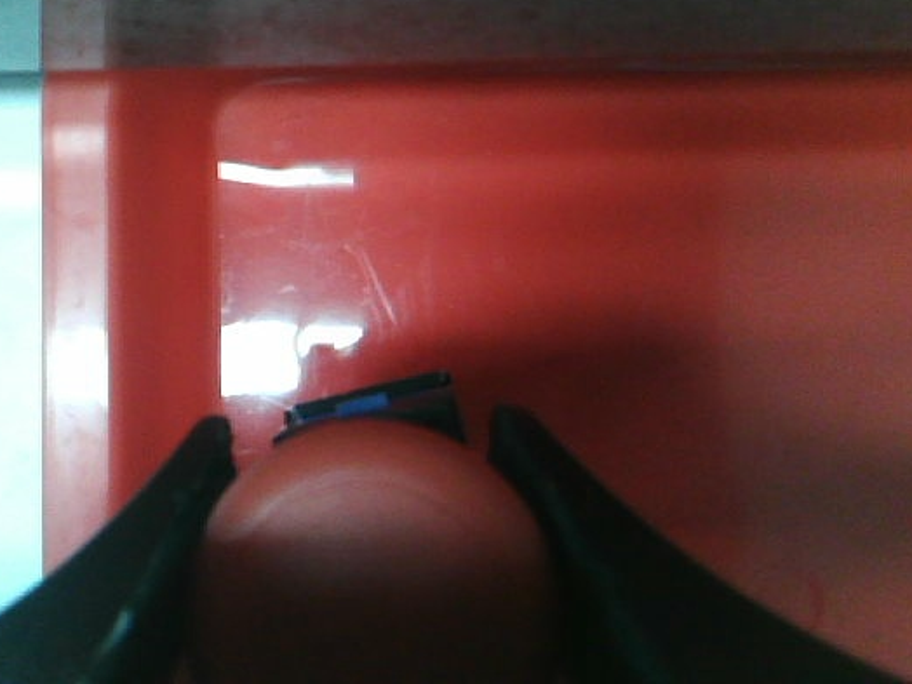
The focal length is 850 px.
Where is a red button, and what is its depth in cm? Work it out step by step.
Pixel: (371, 556)
Endpoints: (201, 551), (545, 551)
Apparent size = 545 - 201 = 344 px
True size ≈ 3.4 cm
Depth = focal length · true size / apparent size = 850 · 3.4 / 344 = 8.4 cm
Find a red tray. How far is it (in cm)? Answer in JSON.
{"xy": [592, 249], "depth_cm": 17.7}
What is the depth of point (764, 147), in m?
0.176
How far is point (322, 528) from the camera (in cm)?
8.4
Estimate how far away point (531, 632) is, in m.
0.082
